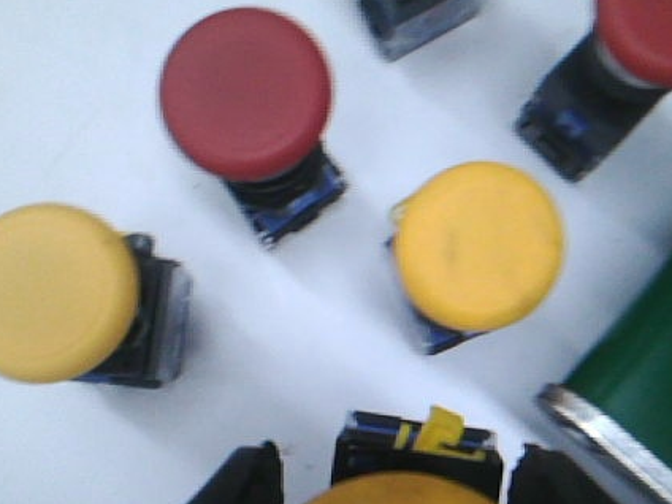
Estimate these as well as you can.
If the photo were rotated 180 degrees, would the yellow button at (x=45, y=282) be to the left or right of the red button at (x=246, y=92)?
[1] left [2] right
2
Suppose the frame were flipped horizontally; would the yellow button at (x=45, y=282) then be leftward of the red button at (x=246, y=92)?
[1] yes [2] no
2
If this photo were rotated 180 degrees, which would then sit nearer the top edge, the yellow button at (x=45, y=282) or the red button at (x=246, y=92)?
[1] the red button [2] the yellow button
2
